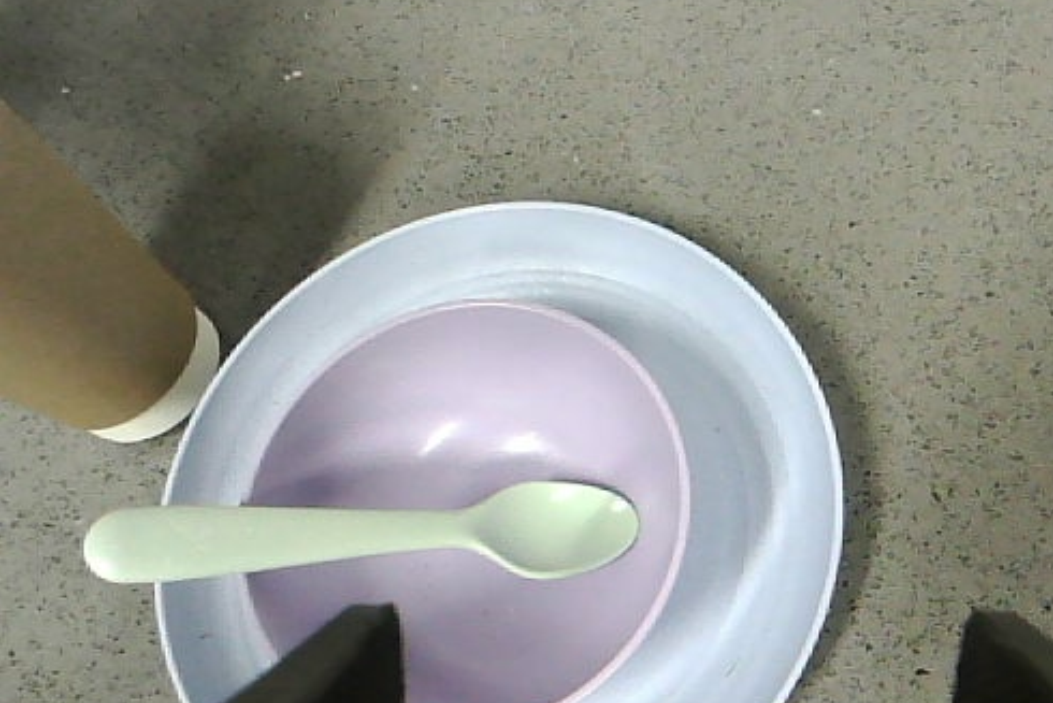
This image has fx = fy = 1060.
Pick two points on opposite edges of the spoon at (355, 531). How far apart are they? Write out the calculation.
Actual size ≈ 15.1 cm
Opposite edges: (86, 534), (636, 528)
Apparent size = √((636 - 86)² + (534 - 528)²) = 550 px
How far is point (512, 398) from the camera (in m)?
0.357
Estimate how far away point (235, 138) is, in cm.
44.7
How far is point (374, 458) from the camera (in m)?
0.348
